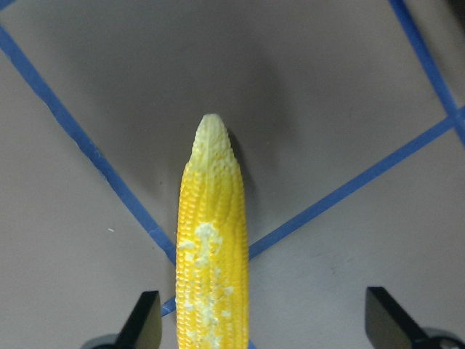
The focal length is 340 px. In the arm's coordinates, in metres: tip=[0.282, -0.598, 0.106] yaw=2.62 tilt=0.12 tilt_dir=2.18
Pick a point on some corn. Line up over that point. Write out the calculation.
Corn: at (212, 251)
Spot straight below the gripper: (243, 246)
Gap right in the image ≈ -0.020 m
Gap up in the image ≈ 0.001 m
Image right, in the arm's axes = (cos(yaw), sin(yaw)) = (cos(2.62), sin(2.62)) = (-0.867, 0.498)
Image up, in the arm's axes = (-sin(yaw), cos(yaw)) = (-0.498, -0.867)
Move = gap right × image right + gap up × image up = -0.020 × (-0.867, 0.498) + 0.001 × (-0.498, -0.867) = (0.017, -0.011) m
New position = tip + move = (0.282, -0.598) + (0.017, -0.011) = (0.299, -0.609) m
Distance to move = √(0.017² + (-0.011)²) = 0.02025 m
Lined up before the move (within 0.02 m)? 0.02025 ≥ 0.02, so no
